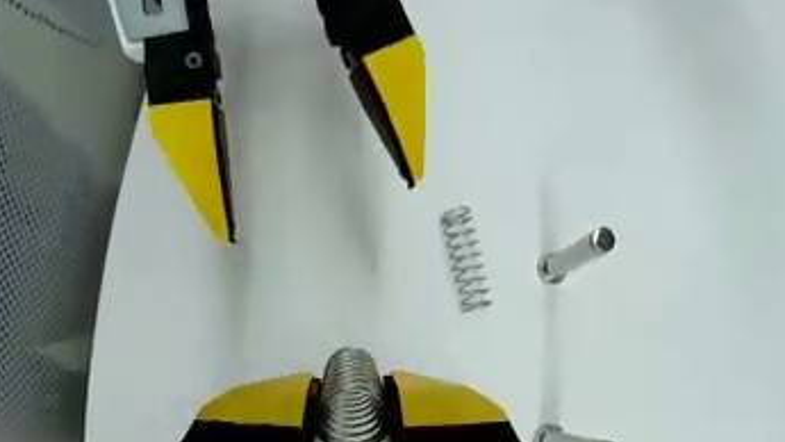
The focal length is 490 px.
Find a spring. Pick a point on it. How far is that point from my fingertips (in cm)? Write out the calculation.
Where the fingertips would meet: at (350, 389), depth ~ 12.5 cm
Spring: at (460, 233), depth ~ 23.5 cm
Forward = object depth - fingertip depth = 23.5 - 12.5 = 11.0 cm
Right of the fingertips ~ 5.8 cm
Down from the fingertips ~ -2.9 cm
Distance = sqrt(forward**2 + right**2 + down**2) = sqrt(11.0**2 + 5.8**2 + (-2.9)**2) = 12.8 cm
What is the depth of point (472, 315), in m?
0.222
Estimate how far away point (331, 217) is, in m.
0.244
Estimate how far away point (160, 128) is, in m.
0.150
